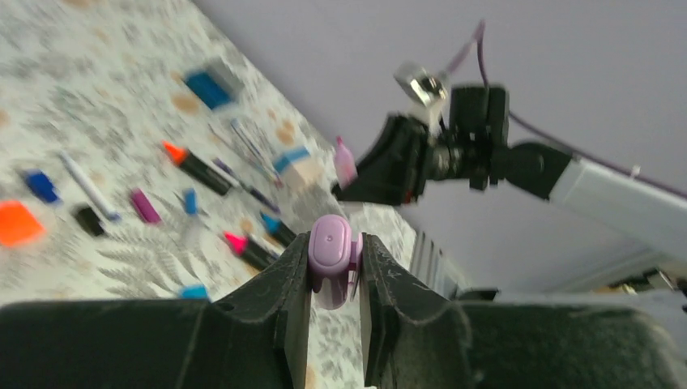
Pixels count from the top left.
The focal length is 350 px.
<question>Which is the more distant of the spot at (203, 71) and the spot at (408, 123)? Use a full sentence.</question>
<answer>Between the spot at (203, 71) and the spot at (408, 123), the one lying at greater depth is the spot at (203, 71).</answer>
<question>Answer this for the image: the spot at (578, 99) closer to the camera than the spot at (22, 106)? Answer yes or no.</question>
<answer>no</answer>
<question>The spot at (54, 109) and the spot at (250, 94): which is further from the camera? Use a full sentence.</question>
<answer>Of the spot at (54, 109) and the spot at (250, 94), the one with the larger depth is the spot at (250, 94).</answer>
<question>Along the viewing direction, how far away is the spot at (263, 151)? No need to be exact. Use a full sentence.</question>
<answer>From the lens, the spot at (263, 151) is about 57 centimeters away.</answer>
